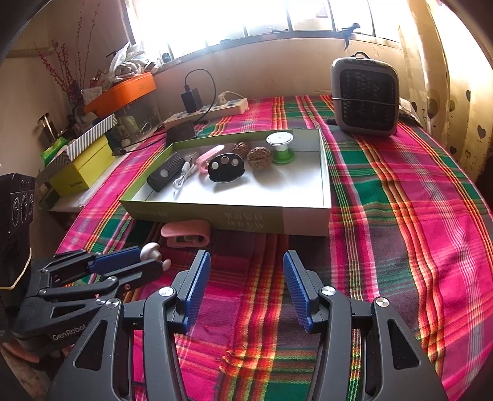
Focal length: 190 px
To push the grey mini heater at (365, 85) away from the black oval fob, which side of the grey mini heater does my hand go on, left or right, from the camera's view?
Left

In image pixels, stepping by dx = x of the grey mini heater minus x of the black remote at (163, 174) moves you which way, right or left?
Right

